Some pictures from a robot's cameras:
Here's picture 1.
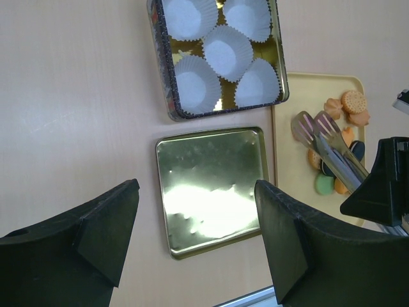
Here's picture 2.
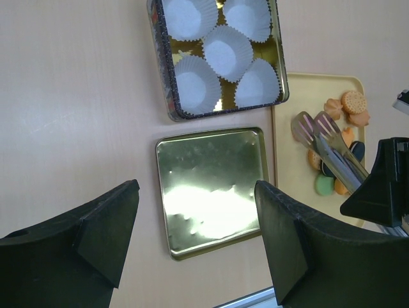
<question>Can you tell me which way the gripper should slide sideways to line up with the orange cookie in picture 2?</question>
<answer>right</answer>
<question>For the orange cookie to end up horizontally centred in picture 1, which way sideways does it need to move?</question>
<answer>left</answer>
